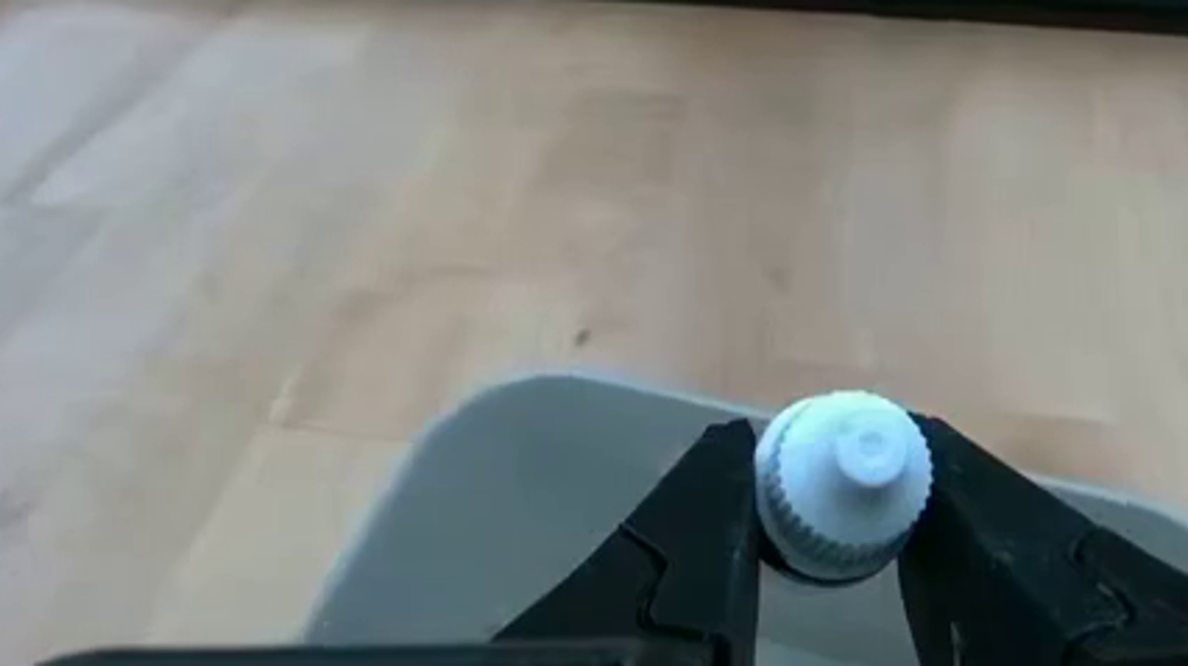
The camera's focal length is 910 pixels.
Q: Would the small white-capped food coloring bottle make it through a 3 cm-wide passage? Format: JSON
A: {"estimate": true}
